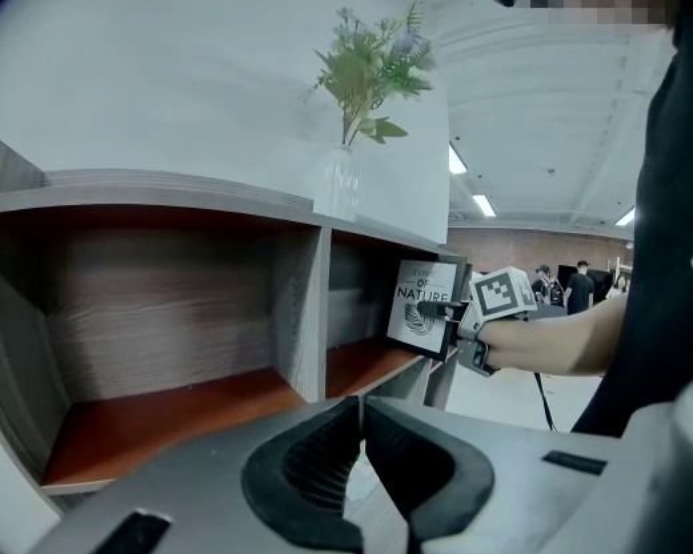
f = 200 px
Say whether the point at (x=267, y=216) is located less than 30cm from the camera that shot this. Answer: Yes
